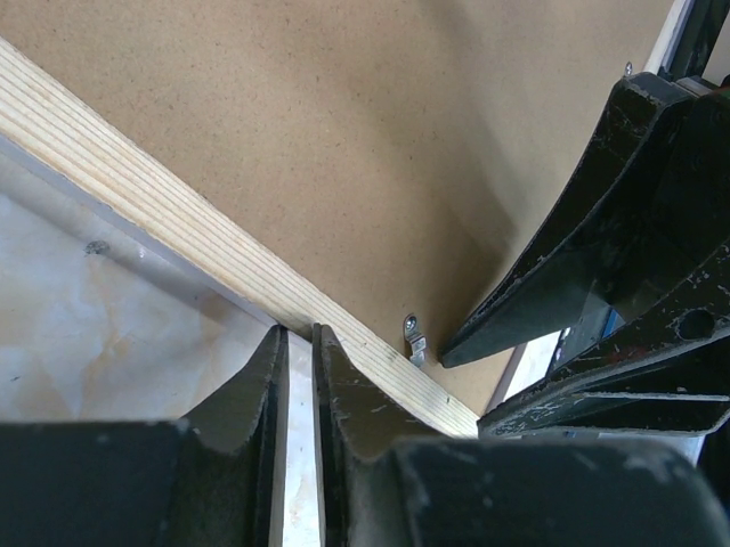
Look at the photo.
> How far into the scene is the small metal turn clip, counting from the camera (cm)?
19.2 cm
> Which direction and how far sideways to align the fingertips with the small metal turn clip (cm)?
4.4 cm right
